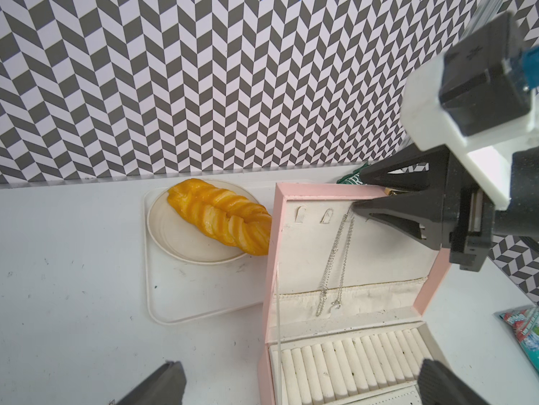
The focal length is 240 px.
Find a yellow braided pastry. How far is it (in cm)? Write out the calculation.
Position in the image: (225, 215)
Edge pixels: (210, 237), (232, 191)
Size in the image = sqrt((232 - 210)**2 + (237 - 191)**2) = 51 px
Actual size ~ 8.9 cm
Distance from the camera = focal length * actual size / size in the image = 240 * 8.9 / 51 = 41.9 cm
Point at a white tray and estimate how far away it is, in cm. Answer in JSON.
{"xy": [191, 292], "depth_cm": 36.4}
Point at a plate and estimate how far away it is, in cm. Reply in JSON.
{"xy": [177, 236], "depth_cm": 42.1}
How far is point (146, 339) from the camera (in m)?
0.31
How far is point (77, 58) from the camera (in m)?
0.37
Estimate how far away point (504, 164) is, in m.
0.16
